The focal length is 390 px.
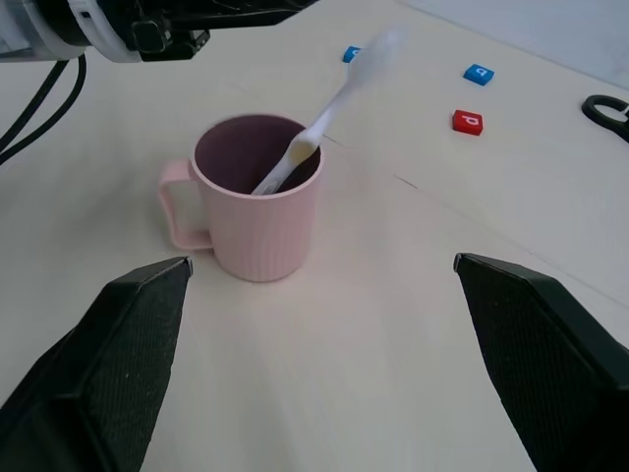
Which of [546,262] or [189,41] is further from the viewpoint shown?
[546,262]

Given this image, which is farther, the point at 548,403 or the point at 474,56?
the point at 474,56

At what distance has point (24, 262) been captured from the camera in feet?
0.964

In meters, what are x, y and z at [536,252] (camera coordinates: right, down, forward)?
(0.195, 0.014, 0.330)

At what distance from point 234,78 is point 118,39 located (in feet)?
1.008

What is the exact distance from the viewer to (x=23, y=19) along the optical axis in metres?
0.184

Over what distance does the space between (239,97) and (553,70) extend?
43.8 cm

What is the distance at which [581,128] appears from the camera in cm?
45.6

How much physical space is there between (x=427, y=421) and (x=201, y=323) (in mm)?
160

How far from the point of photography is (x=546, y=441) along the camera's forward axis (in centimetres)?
6.7

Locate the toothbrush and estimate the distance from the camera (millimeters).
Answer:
(324,118), 231 millimeters

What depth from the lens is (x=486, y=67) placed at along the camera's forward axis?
1.750 feet

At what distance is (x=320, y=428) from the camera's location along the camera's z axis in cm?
23.1

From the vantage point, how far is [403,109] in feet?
1.507

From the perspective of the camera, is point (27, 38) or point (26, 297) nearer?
point (27, 38)

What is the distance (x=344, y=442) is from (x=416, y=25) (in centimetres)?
61.6

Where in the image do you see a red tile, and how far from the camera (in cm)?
(469, 122), 42.8 cm

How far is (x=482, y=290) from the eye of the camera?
0.298 ft

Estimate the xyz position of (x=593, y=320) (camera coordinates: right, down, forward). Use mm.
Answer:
(48, 14, 65)
